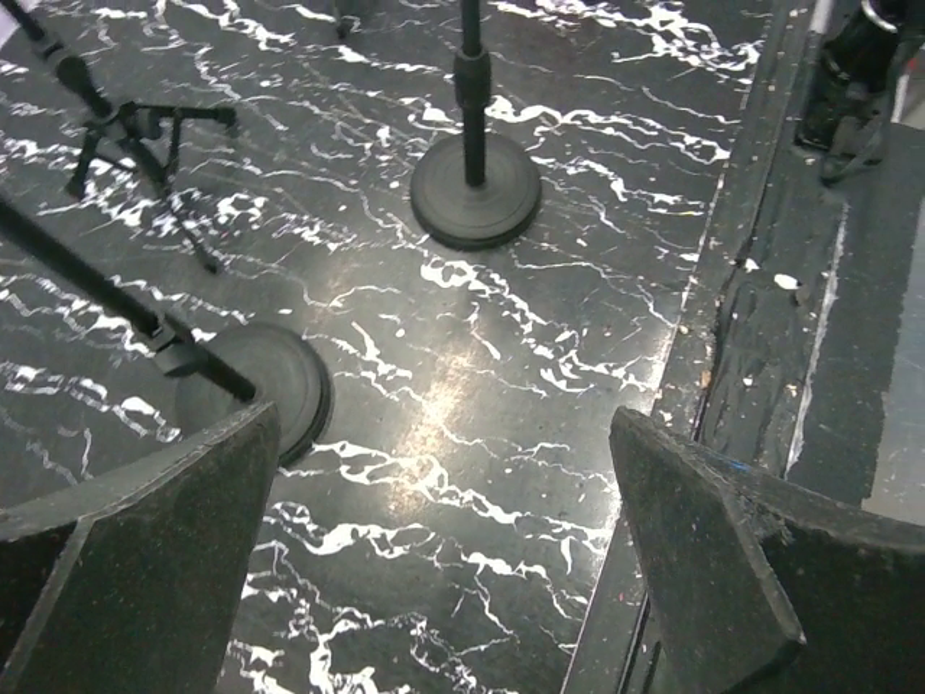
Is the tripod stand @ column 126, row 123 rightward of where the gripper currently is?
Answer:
No
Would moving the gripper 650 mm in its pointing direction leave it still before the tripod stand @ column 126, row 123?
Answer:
No
